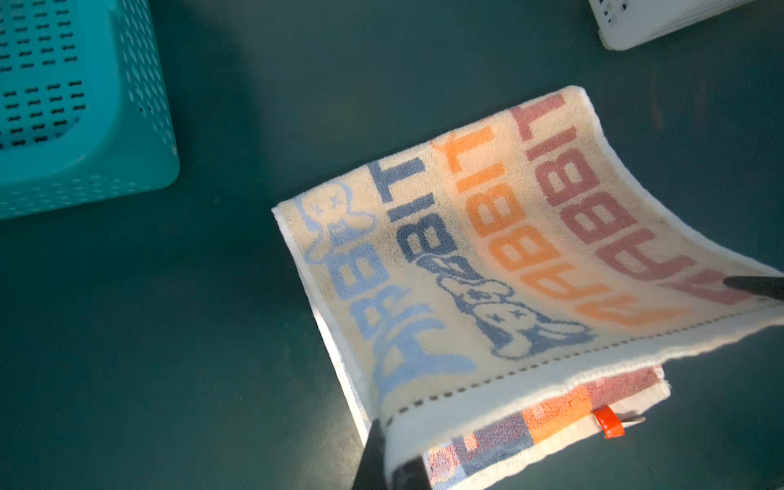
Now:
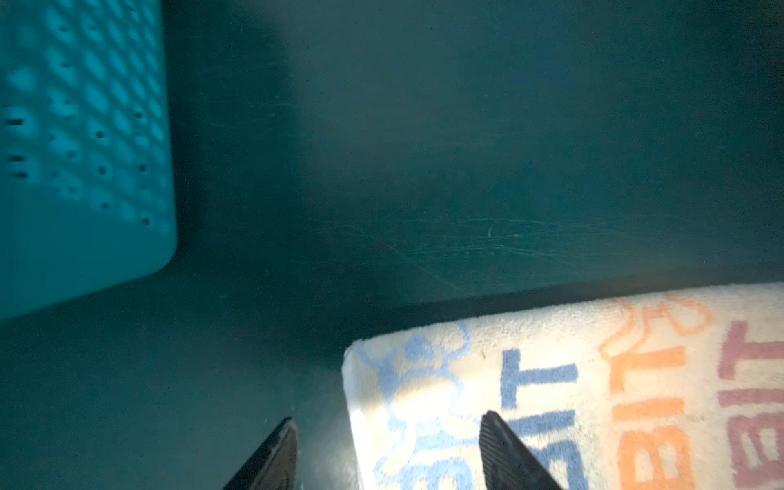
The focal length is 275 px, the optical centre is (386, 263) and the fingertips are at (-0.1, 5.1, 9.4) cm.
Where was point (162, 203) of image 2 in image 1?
[169, 133]
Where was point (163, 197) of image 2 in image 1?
[168, 129]
